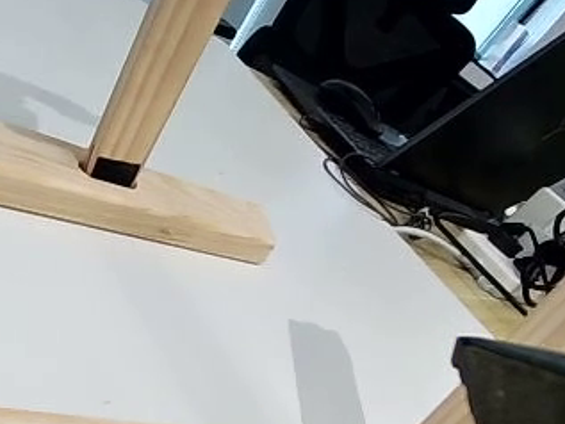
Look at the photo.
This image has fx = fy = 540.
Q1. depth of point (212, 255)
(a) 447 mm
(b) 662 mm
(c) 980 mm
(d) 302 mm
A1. d

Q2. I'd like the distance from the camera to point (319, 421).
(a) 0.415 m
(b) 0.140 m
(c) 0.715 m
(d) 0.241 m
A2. d

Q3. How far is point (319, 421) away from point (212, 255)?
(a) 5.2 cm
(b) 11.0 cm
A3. b

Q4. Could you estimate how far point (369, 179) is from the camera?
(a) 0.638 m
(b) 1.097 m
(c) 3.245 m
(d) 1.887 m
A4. a

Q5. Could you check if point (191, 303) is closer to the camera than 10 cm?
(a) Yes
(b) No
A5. b

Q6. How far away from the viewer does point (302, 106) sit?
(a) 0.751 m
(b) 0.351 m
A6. a

